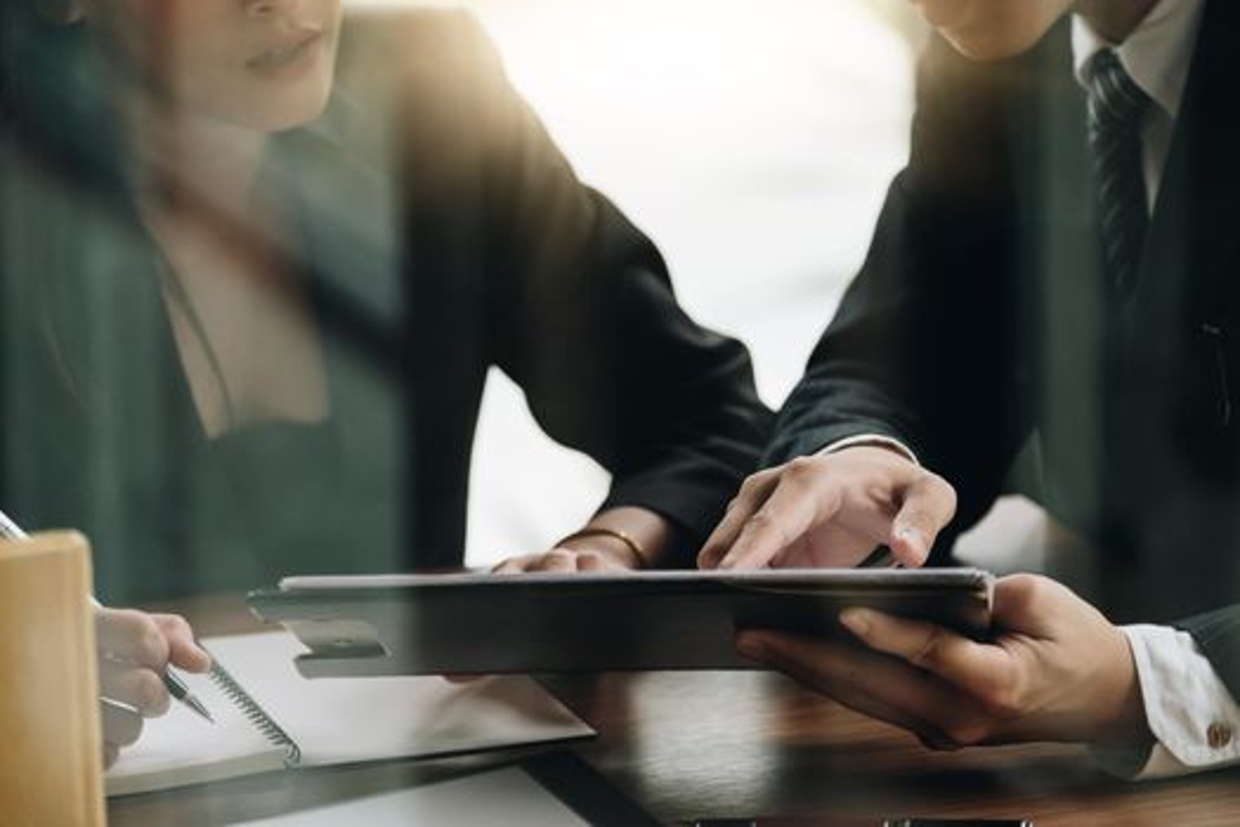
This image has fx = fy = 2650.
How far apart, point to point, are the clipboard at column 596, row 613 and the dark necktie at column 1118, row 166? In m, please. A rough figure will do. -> Approx. 0.6 m.
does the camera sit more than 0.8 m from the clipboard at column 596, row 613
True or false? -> True.
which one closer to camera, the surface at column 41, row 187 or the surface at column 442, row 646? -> The surface at column 442, row 646.
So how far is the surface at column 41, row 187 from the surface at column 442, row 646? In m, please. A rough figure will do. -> Approx. 0.5 m.
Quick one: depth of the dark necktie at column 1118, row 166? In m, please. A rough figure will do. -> Approx. 1.6 m.
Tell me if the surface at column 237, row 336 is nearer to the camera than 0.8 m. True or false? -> False.
